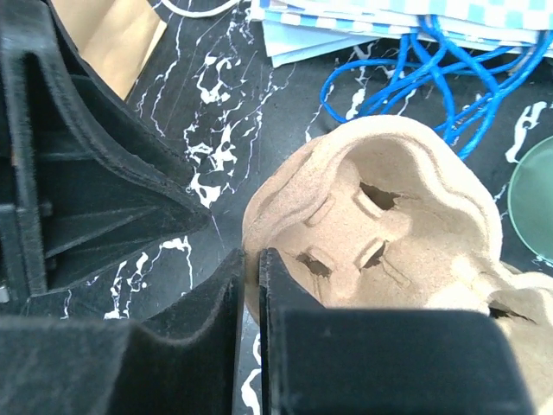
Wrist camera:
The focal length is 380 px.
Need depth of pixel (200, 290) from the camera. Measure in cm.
10 cm
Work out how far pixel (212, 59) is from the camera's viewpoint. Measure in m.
0.32 m
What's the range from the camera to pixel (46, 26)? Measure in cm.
9 cm
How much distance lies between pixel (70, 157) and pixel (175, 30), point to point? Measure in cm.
25 cm
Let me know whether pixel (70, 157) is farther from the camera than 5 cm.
yes
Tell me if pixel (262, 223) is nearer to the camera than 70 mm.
no
